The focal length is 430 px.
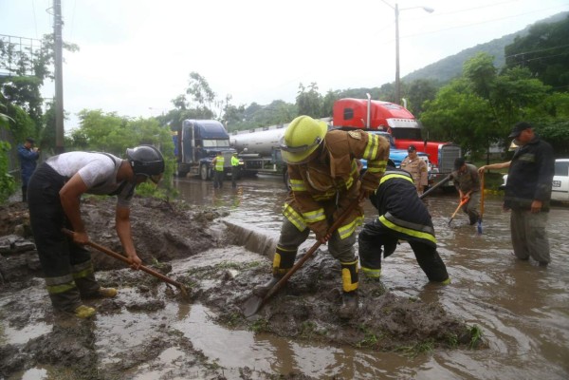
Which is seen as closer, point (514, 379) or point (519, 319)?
point (514, 379)

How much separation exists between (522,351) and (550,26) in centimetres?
2051

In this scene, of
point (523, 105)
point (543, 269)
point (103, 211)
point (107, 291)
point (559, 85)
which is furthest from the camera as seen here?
point (559, 85)

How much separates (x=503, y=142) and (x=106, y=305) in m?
17.7

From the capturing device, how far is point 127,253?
401cm

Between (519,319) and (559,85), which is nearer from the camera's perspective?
(519,319)

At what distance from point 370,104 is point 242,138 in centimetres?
1100

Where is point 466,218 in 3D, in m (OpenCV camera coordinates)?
(3.97, 0.63, 9.45)

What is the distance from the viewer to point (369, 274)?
170 inches

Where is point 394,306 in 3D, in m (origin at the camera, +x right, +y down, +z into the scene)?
(0.87, 0.91, 3.39)

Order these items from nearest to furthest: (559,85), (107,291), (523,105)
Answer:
(107,291) < (523,105) < (559,85)

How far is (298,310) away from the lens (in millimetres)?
3639

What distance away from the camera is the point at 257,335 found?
341 centimetres

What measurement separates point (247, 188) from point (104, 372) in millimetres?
14730

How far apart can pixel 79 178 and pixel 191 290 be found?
1553 millimetres

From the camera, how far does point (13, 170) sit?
1455 cm

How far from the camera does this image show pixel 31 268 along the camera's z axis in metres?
4.94

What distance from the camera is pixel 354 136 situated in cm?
353

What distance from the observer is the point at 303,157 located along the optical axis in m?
3.45

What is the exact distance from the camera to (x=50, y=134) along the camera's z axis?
723 inches

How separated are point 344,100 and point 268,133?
7403mm

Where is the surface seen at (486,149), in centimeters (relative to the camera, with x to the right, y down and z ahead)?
(827, -165, 1770)

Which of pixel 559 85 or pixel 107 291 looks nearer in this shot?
pixel 107 291
